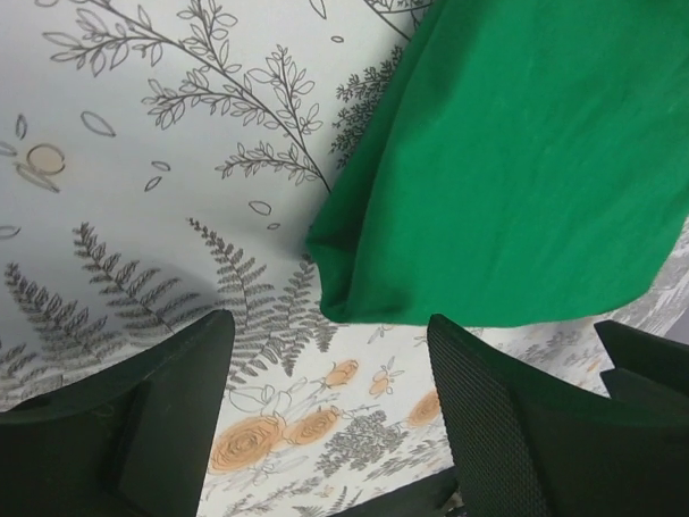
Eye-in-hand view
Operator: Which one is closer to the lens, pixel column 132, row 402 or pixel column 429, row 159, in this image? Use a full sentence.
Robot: Between pixel column 132, row 402 and pixel column 429, row 159, the lens is nearest to pixel column 132, row 402.
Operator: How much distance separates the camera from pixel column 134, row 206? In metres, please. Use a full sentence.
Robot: The camera sees pixel column 134, row 206 at a depth of 0.117 meters.
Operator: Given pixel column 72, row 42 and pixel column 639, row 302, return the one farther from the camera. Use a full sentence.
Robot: Ranking pixel column 72, row 42 and pixel column 639, row 302 by depth, the farther comes out as pixel column 639, row 302.
